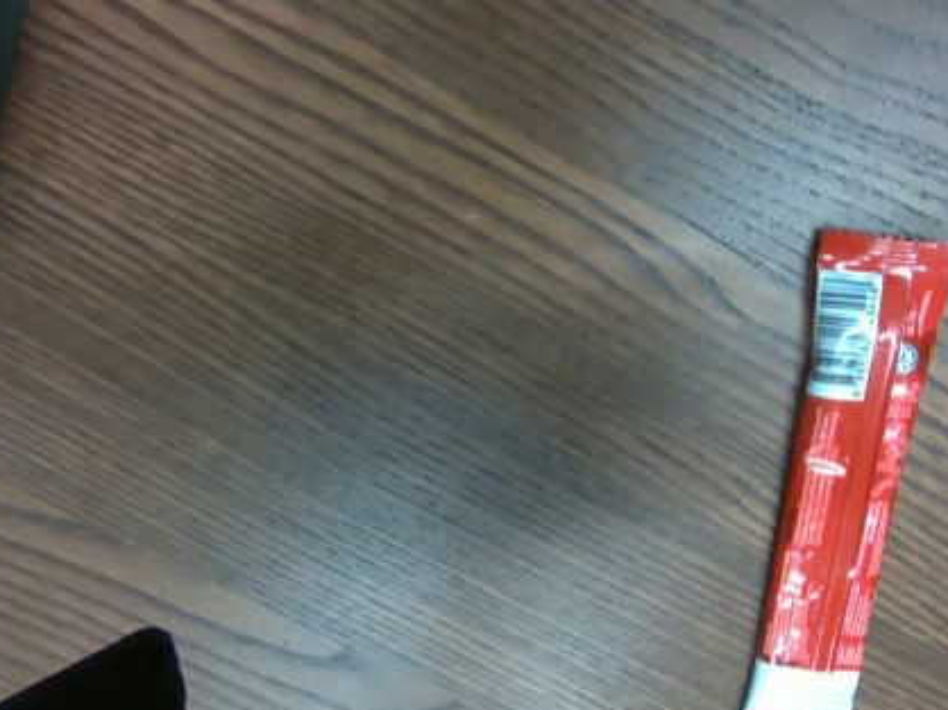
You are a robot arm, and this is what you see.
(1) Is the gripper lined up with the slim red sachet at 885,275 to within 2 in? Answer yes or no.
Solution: no
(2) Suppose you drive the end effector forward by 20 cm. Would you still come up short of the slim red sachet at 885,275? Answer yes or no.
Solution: no
